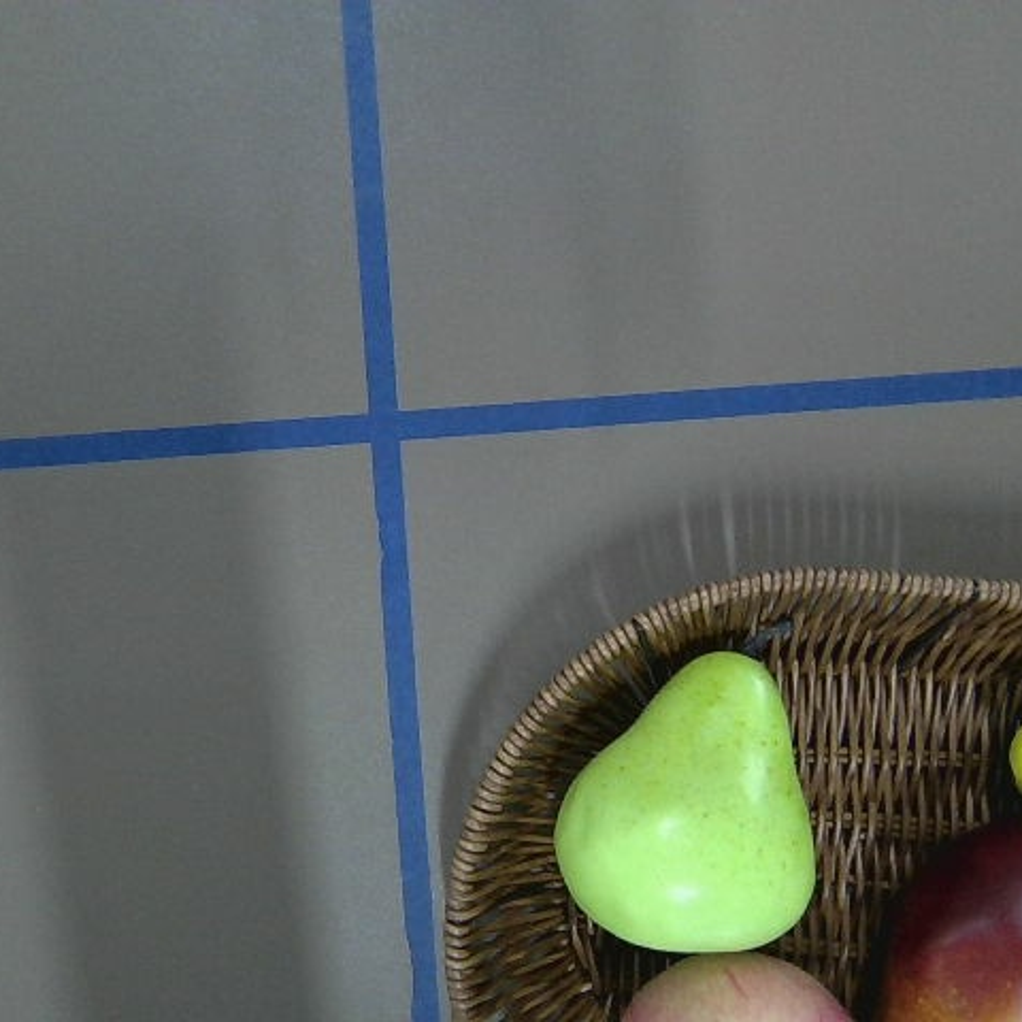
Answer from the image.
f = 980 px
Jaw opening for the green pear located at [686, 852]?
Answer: Approximately 74 mm.
